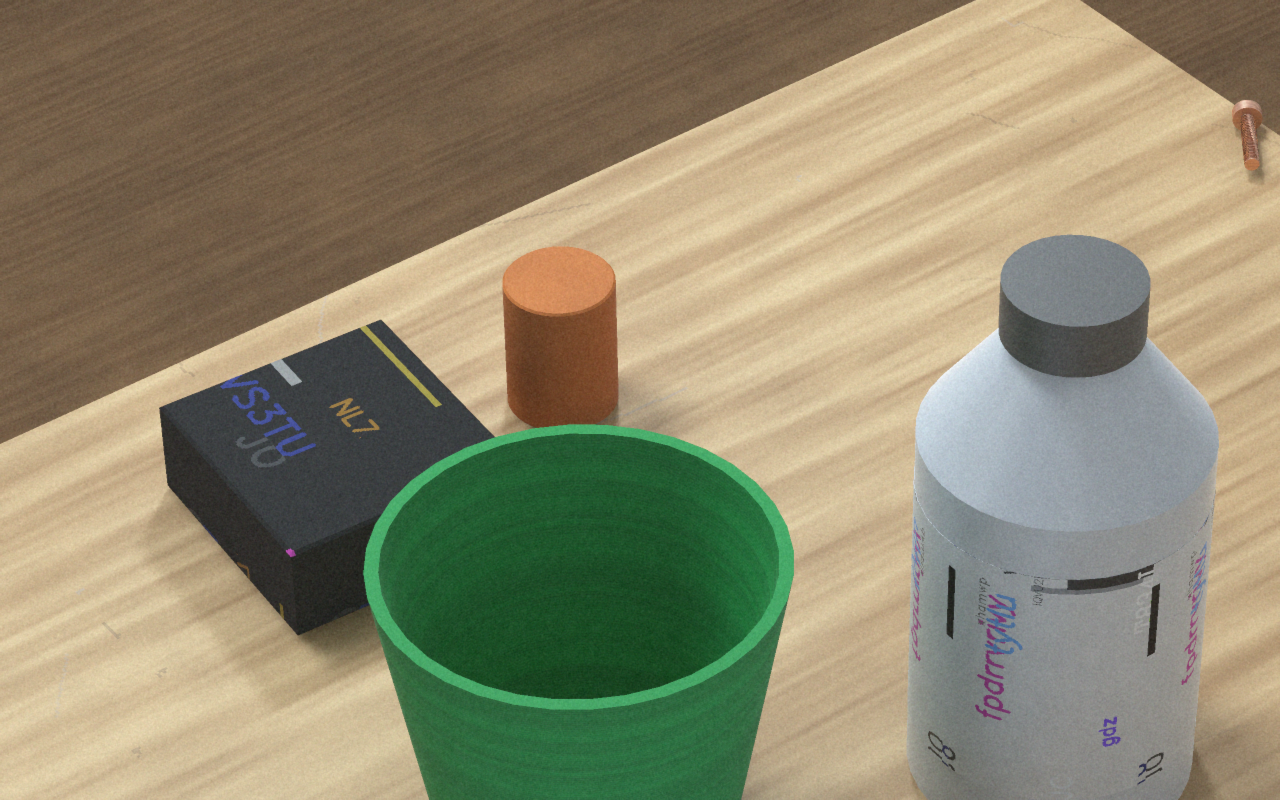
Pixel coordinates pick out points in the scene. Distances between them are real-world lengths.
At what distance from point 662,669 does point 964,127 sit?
24.3 cm

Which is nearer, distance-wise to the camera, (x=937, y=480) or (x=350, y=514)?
(x=937, y=480)

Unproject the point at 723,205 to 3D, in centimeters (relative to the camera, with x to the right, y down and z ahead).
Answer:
(2.1, -4.9, 114.5)

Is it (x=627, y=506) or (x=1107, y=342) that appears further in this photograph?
(x=627, y=506)

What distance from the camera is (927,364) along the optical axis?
3.592ft

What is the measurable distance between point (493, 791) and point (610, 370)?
0.592 ft

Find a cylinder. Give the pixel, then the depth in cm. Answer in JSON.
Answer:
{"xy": [560, 337], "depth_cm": 105.9}

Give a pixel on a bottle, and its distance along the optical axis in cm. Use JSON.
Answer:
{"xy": [1060, 545], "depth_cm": 91.2}

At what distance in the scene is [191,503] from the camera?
105.3cm

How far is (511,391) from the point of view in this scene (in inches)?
42.47

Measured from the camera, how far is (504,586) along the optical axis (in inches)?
38.12

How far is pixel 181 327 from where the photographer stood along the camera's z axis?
259.6 centimetres

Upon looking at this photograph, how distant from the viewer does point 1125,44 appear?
1.197 m

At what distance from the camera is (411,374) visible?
1.055 metres

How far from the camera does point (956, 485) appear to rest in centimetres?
91.9

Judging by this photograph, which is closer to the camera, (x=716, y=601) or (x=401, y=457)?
(x=716, y=601)

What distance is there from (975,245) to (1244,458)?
0.334ft

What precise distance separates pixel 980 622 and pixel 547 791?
0.097 m

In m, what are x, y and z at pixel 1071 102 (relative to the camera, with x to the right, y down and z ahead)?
(0.112, -0.077, 1.177)
